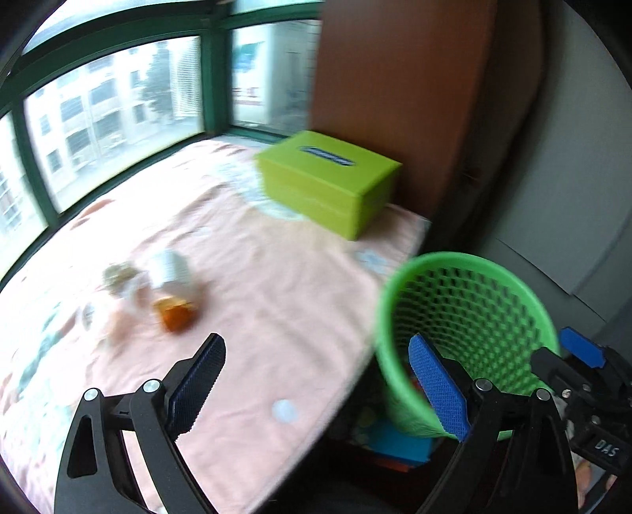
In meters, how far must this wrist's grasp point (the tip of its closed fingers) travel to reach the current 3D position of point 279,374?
0.13

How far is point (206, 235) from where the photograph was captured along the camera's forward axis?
366 mm

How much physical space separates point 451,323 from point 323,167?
1.156ft

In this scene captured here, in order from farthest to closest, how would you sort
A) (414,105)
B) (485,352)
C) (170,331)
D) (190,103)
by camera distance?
(190,103) > (485,352) > (414,105) > (170,331)

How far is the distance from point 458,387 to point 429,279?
0.30 meters

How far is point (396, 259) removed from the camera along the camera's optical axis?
1.160 ft

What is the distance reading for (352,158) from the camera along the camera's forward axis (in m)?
0.37

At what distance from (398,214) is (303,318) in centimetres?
26.8

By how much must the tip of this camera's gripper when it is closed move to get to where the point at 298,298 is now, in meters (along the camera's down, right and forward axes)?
(0.001, -0.020, 0.167)

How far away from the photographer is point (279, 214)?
1.338 ft

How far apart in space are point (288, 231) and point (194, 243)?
154 millimetres

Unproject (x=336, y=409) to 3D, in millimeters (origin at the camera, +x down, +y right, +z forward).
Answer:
(140, 21, 213)

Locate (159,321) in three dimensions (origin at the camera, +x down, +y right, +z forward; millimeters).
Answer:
(66, -197, 258)

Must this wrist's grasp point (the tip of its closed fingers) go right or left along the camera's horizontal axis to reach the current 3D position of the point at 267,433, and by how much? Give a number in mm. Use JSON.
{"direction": "left", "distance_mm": 45}

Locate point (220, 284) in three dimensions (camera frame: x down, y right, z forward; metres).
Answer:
(0.020, -0.126, 0.304)

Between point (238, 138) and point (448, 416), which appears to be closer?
point (448, 416)

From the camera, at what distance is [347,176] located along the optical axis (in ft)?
1.09

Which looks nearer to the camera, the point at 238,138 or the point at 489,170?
the point at 489,170

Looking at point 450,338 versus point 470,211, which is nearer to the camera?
point 450,338

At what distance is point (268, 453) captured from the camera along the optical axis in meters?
0.18

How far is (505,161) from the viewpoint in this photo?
19.49 inches

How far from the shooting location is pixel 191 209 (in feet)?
1.34

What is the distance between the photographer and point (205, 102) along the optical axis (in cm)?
61.0

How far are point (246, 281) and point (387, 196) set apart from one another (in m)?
0.28

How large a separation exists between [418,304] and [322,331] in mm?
187

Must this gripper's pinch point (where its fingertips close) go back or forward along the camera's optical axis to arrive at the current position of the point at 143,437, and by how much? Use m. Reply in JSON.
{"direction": "back", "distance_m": 0.089}

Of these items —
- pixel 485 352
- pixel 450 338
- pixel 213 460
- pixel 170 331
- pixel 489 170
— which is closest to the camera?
pixel 213 460
